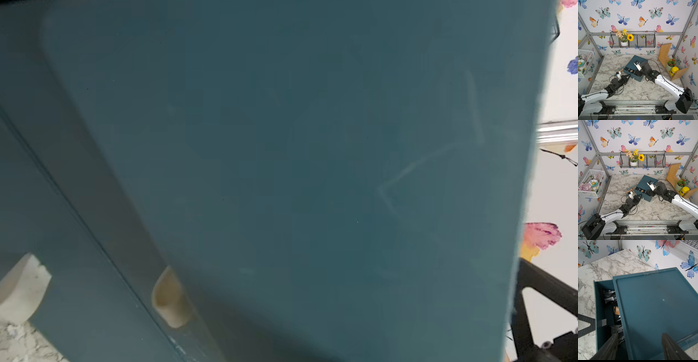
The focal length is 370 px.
Operator: What is the distance between the camera and pixel column 291, row 356, in inches?
Robot: 3.7 inches
Operator: Say the depth of the drawer @ column 302, row 145. I need it in inches.
Robot: 2.5 inches
Operator: Please tell me the depth of pixel column 101, row 241 as seen from the camera. I need it in inches.
Robot: 6.3 inches
Operator: Compare pixel column 351, row 46 with pixel column 194, row 359: which one is closer to the camera?
Robot: Pixel column 351, row 46
Operator: Can you tell how far pixel column 251, row 326 is from the camera, in inches?
Robot: 3.6 inches
Operator: is pixel column 131, row 264 closer than 2.9 inches to the camera
Return a boolean.
Robot: False
Operator: How far does the camera sit from pixel column 86, row 223, in inches?
Robot: 6.1 inches
